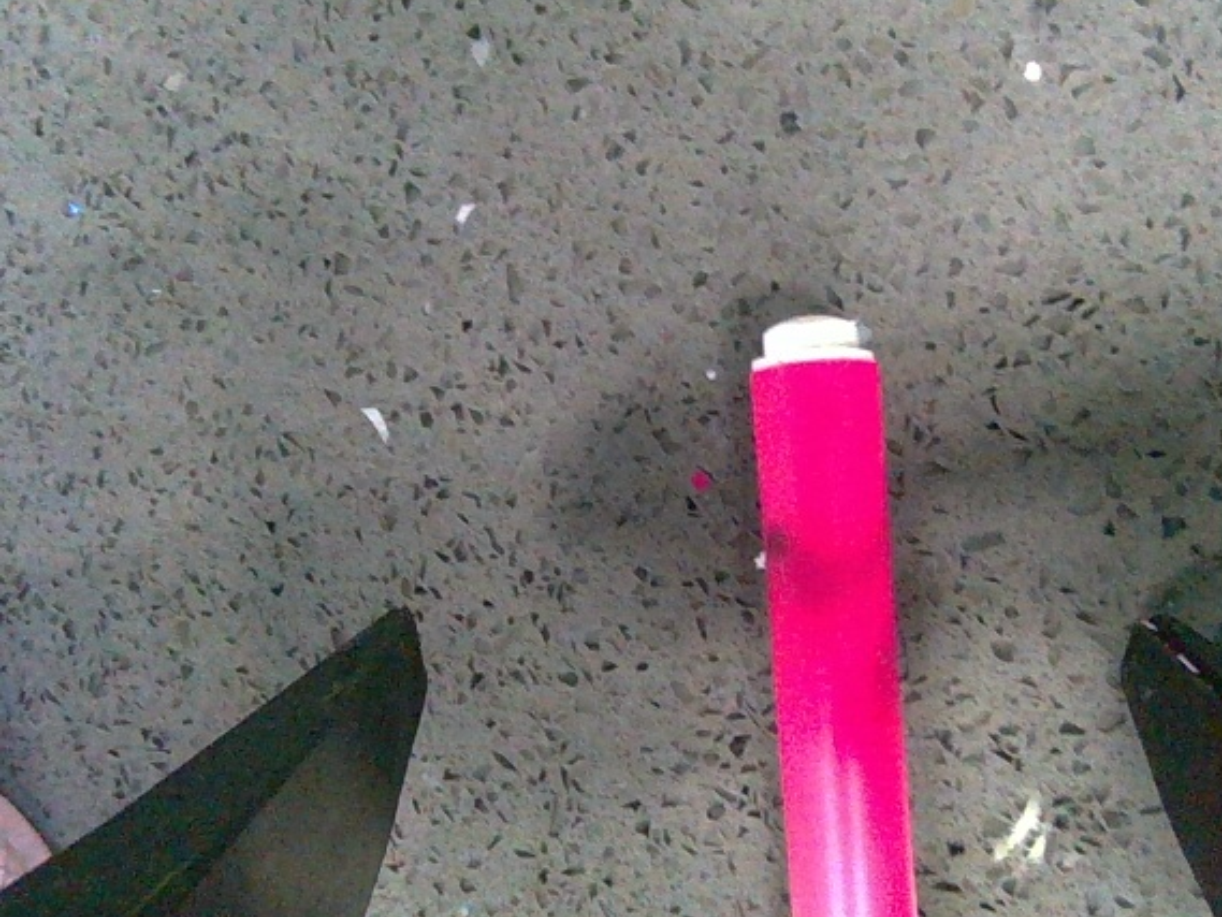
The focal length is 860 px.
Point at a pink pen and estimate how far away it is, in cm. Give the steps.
Location: (819, 398)
Edges: (773, 640), (895, 631)
Apparent size = √((895 - 773)² + (640 - 631)²) = 122 px
True size ≈ 1.4 cm
Distance from the camera = focal length · true size / apparent size = 860 · 1.4 / 122 = 9.9 cm
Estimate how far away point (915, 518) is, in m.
0.109
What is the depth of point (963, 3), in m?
0.108
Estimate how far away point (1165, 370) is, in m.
0.102
